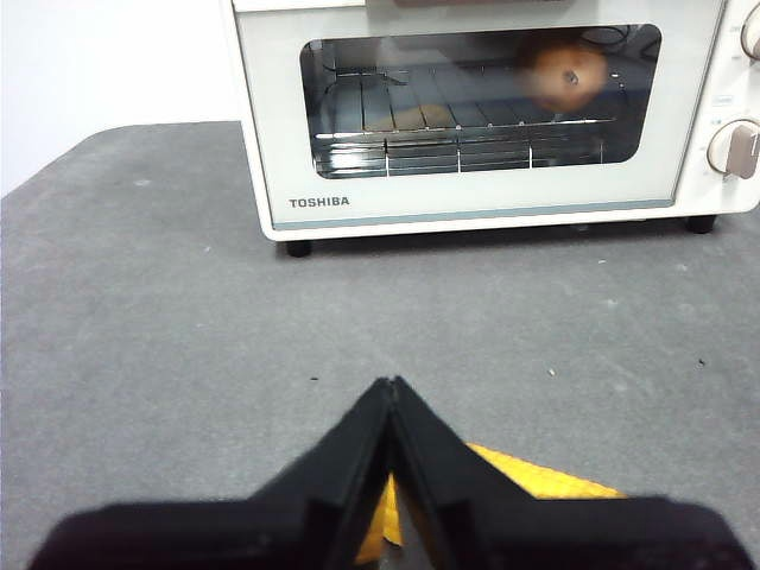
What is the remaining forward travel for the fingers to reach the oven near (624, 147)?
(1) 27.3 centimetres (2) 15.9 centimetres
(1) 27.3 centimetres
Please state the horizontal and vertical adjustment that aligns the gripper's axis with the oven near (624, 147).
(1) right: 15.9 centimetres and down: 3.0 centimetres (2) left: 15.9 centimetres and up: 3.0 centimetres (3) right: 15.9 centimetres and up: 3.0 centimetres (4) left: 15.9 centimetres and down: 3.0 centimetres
(3) right: 15.9 centimetres and up: 3.0 centimetres
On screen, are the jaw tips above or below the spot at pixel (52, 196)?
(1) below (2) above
(1) below
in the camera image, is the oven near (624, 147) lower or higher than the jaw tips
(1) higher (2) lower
(1) higher
